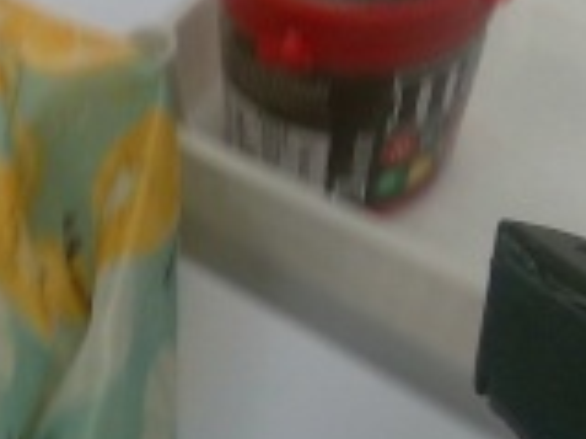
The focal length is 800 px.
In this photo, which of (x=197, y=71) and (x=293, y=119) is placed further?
(x=197, y=71)

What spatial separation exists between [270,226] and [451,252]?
0.052 m

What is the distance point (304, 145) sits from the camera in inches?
8.00

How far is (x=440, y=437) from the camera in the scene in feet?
0.659

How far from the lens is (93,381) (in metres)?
0.153

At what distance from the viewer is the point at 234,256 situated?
0.220 m

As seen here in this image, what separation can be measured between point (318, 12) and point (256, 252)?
0.070 meters

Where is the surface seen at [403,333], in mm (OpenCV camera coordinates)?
(26, 28, 208)

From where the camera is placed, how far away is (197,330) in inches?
8.31

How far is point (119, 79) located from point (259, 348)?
7.7 centimetres

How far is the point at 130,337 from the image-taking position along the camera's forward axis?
0.159 metres

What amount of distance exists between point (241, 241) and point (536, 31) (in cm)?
12.6

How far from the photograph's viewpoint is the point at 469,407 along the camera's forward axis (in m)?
0.205

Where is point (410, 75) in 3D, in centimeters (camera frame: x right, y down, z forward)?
(2.5, -3.2, 18.9)

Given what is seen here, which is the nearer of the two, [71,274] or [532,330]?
[532,330]

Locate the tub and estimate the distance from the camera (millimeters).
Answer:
(363, 20), 174 millimeters

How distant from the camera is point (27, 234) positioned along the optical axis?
190mm

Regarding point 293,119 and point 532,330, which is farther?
point 293,119
